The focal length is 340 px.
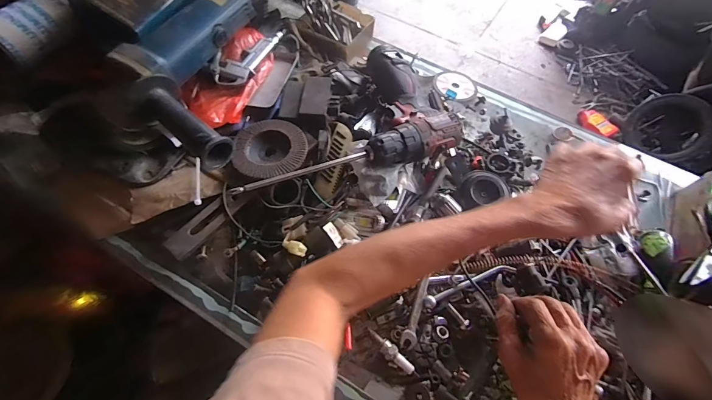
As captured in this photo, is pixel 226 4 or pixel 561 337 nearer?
pixel 561 337

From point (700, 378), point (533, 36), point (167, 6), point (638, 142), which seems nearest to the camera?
point (700, 378)

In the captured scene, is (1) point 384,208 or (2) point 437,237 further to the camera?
(1) point 384,208

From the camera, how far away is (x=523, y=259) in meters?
0.42

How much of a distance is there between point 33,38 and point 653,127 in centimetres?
269.0

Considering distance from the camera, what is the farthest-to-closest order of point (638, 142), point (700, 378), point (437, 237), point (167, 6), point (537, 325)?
point (638, 142), point (167, 6), point (700, 378), point (537, 325), point (437, 237)

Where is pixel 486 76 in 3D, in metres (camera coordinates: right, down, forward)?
(0.815, -0.770, 2.130)

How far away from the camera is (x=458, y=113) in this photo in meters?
0.56

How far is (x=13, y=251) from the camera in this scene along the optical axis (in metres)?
1.16

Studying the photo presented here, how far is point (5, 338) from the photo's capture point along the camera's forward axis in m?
1.11

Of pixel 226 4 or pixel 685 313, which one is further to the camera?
pixel 226 4

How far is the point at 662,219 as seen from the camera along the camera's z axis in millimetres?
507

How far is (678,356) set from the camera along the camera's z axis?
368mm

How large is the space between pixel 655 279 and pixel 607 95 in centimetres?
229.4

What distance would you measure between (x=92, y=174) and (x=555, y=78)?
2.48 metres

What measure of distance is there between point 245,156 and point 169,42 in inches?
6.69

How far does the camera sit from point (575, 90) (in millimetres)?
2160

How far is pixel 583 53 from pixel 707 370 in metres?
2.54

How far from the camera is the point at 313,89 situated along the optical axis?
491 mm

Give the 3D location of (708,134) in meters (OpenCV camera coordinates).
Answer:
(1.985, -0.372, 1.919)

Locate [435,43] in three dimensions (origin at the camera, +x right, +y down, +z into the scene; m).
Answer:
(0.517, -1.020, 2.220)

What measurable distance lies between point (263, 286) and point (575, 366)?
317 mm

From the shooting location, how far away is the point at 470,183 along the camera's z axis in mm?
446
